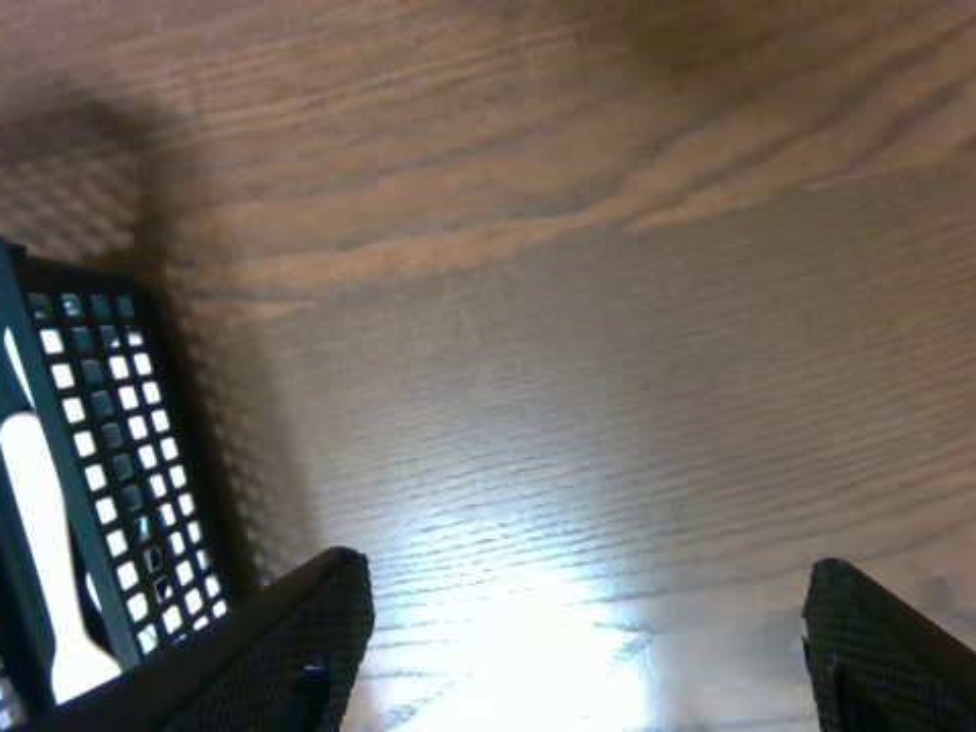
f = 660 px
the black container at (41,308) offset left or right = left: 18.4 cm
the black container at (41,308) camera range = 22.1 cm
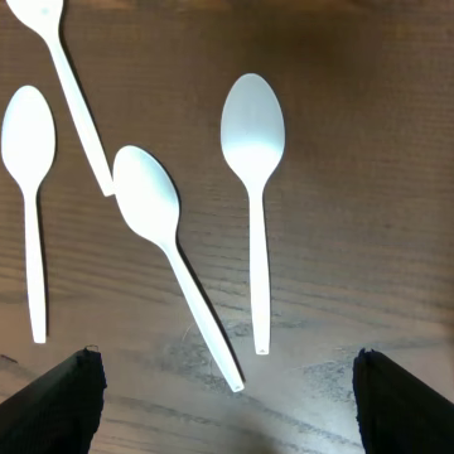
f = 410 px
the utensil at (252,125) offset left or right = right: 1.7 cm
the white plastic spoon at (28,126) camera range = 26.1 cm
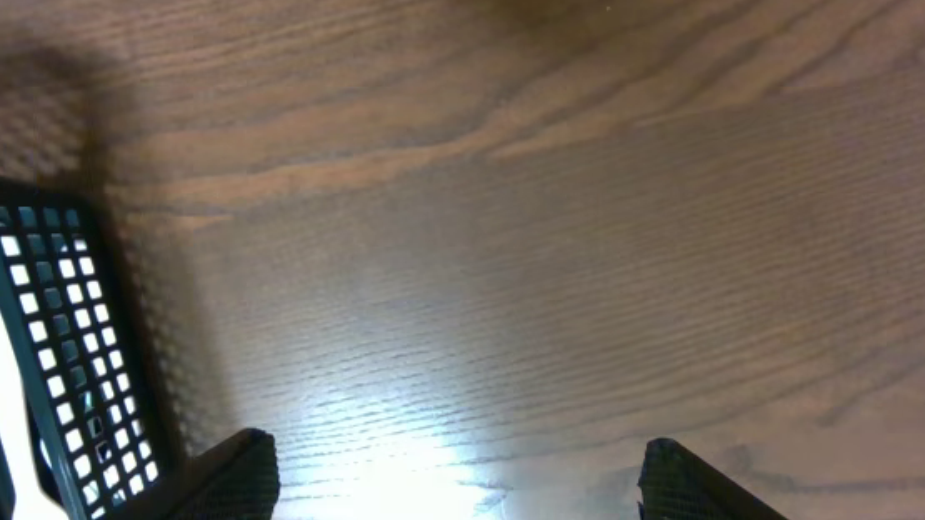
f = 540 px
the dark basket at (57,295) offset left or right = left: 17.8 cm
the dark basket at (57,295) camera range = 23.8 cm
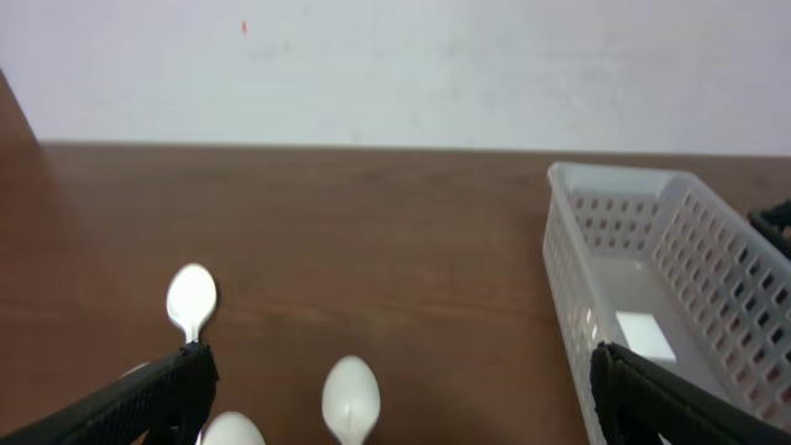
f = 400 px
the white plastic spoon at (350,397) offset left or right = left: 3.1 cm
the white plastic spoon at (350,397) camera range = 26.5 cm
